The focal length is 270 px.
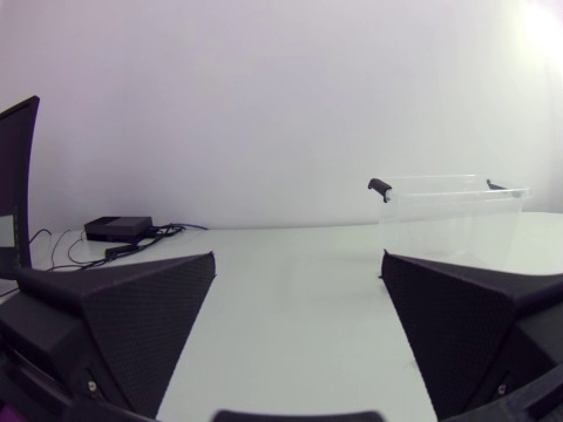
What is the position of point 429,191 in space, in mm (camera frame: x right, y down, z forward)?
(306, -36, 489)

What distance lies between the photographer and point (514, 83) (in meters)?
0.61

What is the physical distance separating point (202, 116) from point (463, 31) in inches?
36.82

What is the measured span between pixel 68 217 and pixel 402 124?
1.36 meters

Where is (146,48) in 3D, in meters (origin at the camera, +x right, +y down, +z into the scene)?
(-0.478, -0.543, 0.702)

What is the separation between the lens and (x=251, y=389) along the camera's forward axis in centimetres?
24.8

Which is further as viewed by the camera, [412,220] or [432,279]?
[412,220]

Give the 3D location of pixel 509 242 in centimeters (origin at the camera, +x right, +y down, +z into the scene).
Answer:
(40.2, 6.5, 34.2)

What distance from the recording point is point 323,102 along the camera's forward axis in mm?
715

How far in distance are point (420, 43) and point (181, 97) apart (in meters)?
0.78

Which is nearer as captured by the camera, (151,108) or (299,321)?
(299,321)

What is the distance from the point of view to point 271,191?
0.80 m

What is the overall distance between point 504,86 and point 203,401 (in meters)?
1.16

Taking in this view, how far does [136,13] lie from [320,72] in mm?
725

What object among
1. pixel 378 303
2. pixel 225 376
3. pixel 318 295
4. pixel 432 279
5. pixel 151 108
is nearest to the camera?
pixel 432 279

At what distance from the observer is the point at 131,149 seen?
2.627 ft

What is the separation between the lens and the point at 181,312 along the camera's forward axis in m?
0.08

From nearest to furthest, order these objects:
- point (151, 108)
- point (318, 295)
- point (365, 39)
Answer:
point (318, 295), point (365, 39), point (151, 108)

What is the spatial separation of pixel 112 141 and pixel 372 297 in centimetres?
94.2

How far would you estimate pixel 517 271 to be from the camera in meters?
0.37

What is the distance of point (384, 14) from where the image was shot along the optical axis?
2.012 feet

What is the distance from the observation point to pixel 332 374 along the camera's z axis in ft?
0.86
